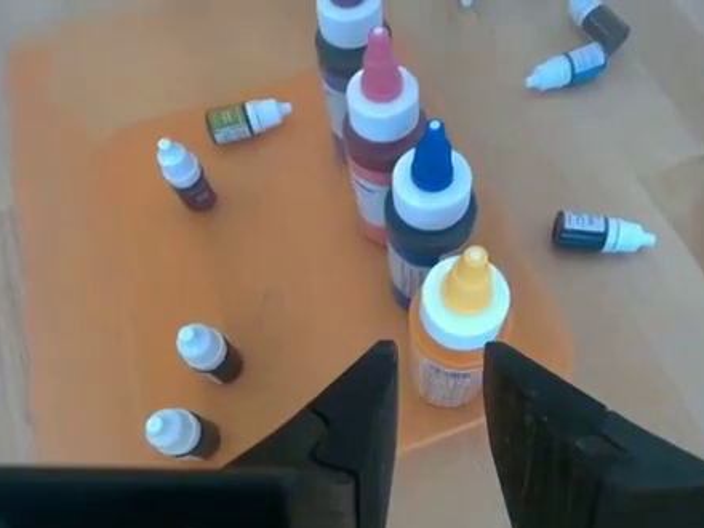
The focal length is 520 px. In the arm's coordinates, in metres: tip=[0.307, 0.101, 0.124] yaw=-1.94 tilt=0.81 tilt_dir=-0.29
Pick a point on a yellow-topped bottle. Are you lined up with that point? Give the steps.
Yellow-topped bottle: pixel (455, 328)
Going straight down, the gripper lands at: (440, 461)
Gap right in the picture ≈ 0.004 m
Gap up in the picture ≈ 0.026 m
Picture right, in the arm's axes = (cos(yaw), sin(yaw)) = (cos(-1.94), sin(-1.94)) = (-0.361, -0.933)
Picture up, in the arm's axes = (-sin(yaw), cos(yaw)) = (0.933, -0.361)
Move = gap right × picture right + gap up × picture up = 0.004 × (-0.361, -0.933) + 0.026 × (0.933, -0.361) = (0.023, -0.013) m
Target = tip + move = (0.307, 0.101) + (0.023, -0.013) = (0.330, 0.088) m
Distance to move = √(0.023² + (-0.013)²) = 0.026 m
Lined up (within 0.02 m)? 0.026 ≥ 0.02, so no
